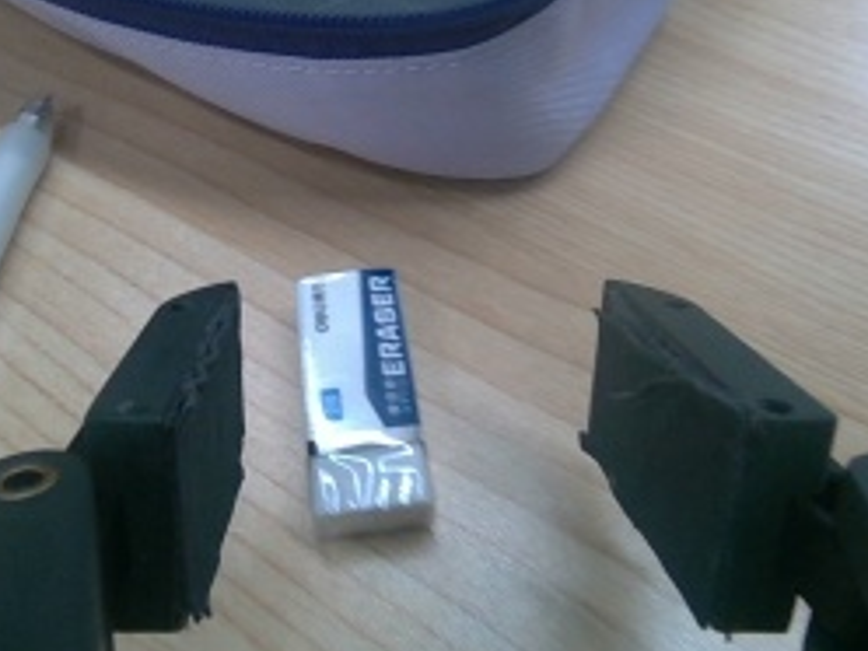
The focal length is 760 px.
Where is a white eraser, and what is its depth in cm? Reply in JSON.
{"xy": [369, 404], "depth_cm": 11.7}
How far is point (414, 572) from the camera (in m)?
0.114
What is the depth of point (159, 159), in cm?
17.0
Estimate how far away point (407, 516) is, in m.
0.112
